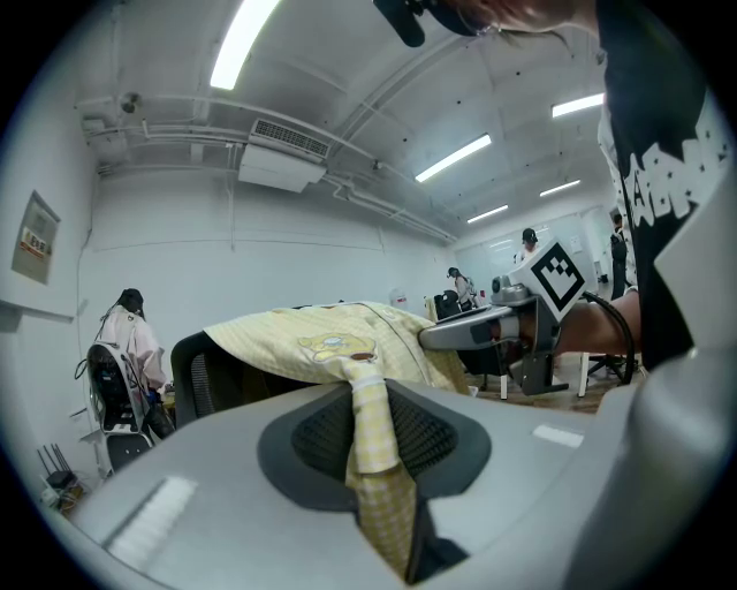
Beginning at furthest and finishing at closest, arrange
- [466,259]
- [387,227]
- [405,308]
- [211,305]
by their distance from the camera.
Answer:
[466,259] → [387,227] → [405,308] → [211,305]

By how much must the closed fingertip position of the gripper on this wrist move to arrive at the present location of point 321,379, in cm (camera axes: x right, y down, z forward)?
(-3.7, 0.2, -0.9)

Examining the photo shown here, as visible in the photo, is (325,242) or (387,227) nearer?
(325,242)

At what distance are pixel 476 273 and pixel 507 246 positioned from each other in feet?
4.35

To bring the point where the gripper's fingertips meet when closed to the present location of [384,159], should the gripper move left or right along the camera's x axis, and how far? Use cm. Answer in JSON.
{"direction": "right", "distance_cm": 26.8}

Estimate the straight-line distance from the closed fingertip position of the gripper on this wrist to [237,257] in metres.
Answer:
2.19

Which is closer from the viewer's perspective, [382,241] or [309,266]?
[309,266]

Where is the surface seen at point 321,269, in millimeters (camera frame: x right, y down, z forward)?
(-666, -338, 2422)

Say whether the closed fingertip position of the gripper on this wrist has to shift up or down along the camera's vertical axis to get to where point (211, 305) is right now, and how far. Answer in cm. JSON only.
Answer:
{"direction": "down", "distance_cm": 8.2}

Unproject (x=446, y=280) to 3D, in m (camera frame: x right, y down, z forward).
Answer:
(2.594, -0.406, 5.520)

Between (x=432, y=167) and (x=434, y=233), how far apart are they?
2.75 meters

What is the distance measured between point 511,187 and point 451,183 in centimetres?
206.6

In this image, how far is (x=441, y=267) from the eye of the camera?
5.41m

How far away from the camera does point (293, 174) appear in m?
1.81

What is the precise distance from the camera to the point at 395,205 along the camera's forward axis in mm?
2997

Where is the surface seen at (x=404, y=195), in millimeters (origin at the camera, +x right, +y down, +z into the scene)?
(856, -2307, 3758)

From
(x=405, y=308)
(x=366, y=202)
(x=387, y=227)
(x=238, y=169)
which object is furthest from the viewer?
(x=387, y=227)

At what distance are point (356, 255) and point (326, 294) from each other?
3.065 ft

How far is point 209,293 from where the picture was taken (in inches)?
55.72

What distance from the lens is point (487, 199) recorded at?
428.8cm

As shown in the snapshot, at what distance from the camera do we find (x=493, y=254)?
4.78 m

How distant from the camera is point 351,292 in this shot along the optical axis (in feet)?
8.94

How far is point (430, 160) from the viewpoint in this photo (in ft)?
9.22

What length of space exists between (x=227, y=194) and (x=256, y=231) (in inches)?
24.38

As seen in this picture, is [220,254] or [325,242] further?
[325,242]

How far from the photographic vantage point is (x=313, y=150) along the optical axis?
1.59 m

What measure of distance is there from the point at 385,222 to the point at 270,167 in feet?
8.48
